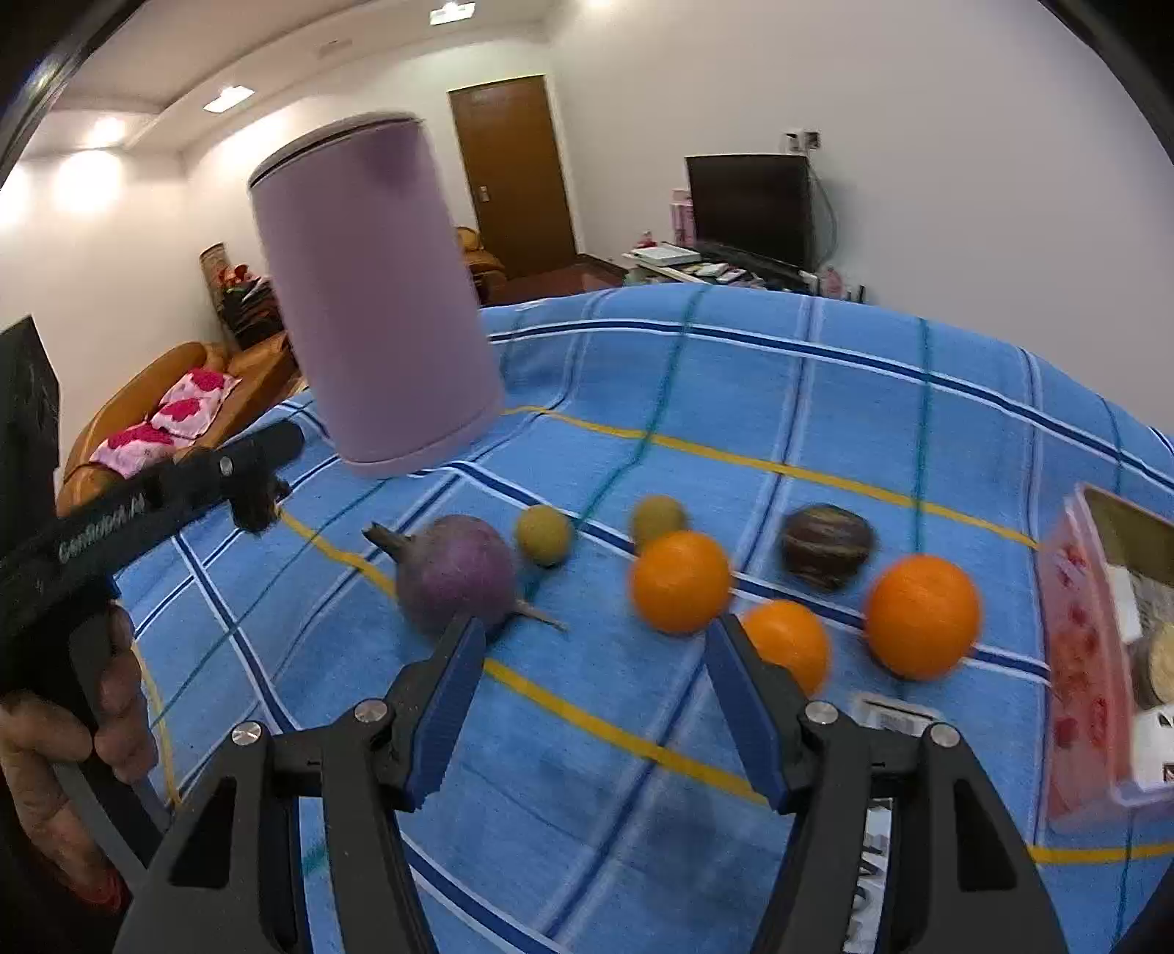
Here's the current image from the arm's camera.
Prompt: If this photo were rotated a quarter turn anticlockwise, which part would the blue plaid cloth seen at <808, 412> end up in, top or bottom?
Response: Top

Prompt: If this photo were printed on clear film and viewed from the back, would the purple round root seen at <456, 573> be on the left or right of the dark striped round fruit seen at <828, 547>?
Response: Right

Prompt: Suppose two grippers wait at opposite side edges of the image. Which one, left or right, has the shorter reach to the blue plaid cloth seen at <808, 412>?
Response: Right

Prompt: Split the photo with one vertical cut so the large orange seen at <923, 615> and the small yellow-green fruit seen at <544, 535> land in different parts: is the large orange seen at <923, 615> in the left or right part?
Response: Right

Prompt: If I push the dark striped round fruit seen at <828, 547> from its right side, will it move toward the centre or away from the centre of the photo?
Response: Toward the centre

